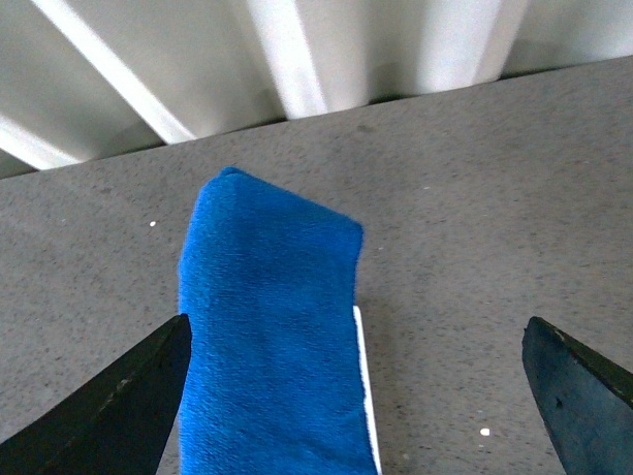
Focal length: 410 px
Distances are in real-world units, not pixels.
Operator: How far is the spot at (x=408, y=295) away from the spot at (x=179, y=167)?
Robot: ~27 centimetres
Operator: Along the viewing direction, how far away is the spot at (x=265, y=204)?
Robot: ~25 centimetres
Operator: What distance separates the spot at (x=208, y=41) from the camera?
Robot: ~36 centimetres
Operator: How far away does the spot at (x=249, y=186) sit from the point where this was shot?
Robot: ~25 centimetres
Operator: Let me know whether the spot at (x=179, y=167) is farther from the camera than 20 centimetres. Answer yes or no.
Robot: yes
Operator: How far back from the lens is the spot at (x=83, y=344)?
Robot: ~38 centimetres
